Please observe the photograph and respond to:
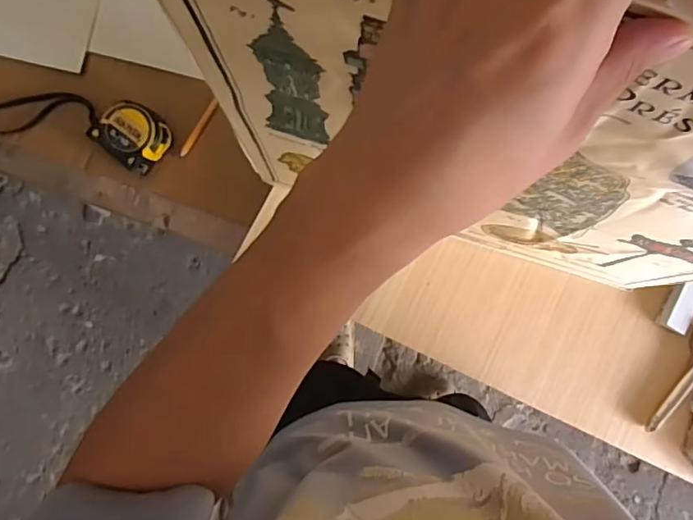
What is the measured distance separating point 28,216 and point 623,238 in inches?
56.52

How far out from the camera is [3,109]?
27.08 inches

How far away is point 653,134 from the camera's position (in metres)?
0.253

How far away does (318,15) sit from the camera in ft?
0.834

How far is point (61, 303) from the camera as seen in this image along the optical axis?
1446mm

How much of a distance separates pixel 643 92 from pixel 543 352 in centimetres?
43.6

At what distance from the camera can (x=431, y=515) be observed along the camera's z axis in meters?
0.353

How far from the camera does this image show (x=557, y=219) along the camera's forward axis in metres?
0.430

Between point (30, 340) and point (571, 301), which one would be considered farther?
point (30, 340)

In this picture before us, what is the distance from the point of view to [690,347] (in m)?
0.590

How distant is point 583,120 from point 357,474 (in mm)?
329

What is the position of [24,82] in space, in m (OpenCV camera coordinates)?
(-0.357, -0.202, 0.685)

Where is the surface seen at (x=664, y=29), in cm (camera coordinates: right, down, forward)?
(11.1, -8.1, 17.3)

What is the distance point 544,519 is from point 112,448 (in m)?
0.254

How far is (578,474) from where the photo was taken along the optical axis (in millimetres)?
471

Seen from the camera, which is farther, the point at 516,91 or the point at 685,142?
the point at 685,142

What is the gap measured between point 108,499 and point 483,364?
42.1 centimetres

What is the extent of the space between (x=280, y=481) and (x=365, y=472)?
0.259ft

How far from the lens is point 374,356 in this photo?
140.2 centimetres

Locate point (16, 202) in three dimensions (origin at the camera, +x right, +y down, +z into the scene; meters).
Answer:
(-0.774, -0.140, 1.450)

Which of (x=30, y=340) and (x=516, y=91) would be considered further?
(x=30, y=340)

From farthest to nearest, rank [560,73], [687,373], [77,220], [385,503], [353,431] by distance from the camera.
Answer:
[77,220] > [687,373] > [353,431] > [385,503] > [560,73]

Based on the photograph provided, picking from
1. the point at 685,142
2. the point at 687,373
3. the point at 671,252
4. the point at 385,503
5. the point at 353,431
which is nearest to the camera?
the point at 685,142
